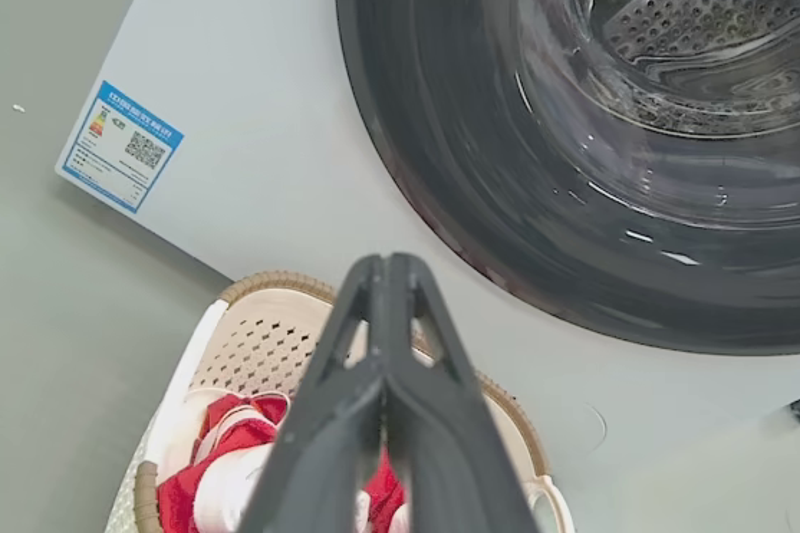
Give me the width of the blue-bordered label, please. Tell me briefly.
Probably around 7.4 cm.
What's the depth of the blue-bordered label in this frame? Tell me briefly.
Roughly 56.3 cm from the viewpoint.
